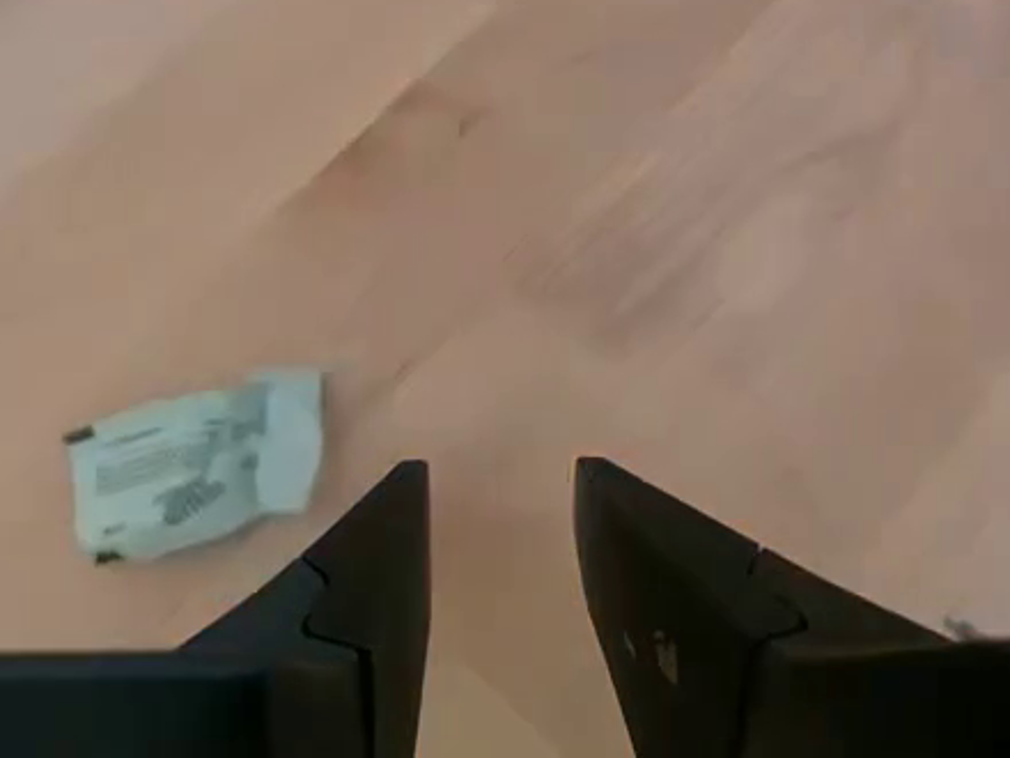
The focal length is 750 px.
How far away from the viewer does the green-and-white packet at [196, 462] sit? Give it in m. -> 0.150 metres
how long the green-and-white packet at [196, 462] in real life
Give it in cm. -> 5.2 centimetres
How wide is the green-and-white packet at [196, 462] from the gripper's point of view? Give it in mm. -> 29 millimetres
